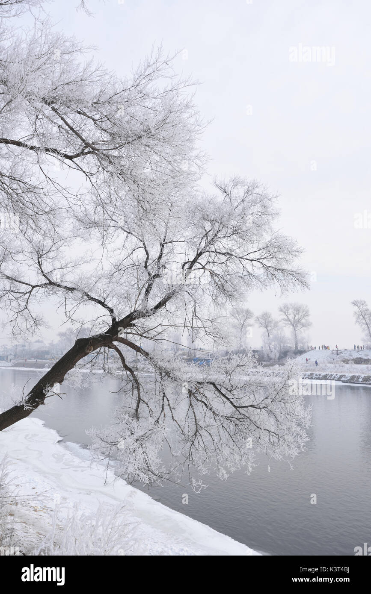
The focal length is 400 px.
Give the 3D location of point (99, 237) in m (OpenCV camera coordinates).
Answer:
(-1.39, -0.97, 6.45)

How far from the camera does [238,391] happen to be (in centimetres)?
743

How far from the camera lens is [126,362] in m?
8.02

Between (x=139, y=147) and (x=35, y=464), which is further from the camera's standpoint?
(x=35, y=464)

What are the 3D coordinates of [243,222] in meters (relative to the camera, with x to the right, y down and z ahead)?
(1.15, -1.47, 7.86)

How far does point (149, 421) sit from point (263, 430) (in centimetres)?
205

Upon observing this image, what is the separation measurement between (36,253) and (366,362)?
46.6 meters

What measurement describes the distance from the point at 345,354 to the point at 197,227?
5196 centimetres

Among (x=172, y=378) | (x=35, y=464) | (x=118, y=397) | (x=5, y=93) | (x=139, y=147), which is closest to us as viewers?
(x=5, y=93)

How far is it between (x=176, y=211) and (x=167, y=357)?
331 cm

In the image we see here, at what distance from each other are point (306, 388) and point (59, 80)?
641 cm

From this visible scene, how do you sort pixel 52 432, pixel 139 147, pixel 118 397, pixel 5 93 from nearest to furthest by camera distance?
1. pixel 5 93
2. pixel 139 147
3. pixel 52 432
4. pixel 118 397

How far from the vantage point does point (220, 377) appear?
7.50 metres

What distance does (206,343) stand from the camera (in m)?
7.50

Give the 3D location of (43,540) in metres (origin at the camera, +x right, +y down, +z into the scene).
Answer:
(-1.40, 2.41, 3.92)

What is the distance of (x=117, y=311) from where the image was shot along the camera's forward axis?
23.6 feet

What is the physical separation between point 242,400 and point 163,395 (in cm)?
148

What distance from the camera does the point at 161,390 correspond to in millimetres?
7367

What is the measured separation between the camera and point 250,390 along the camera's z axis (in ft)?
24.3

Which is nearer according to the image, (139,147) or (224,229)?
(139,147)

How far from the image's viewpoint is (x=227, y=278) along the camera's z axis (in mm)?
7715

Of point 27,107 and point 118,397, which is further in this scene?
point 118,397

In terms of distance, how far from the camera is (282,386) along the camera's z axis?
7.33m
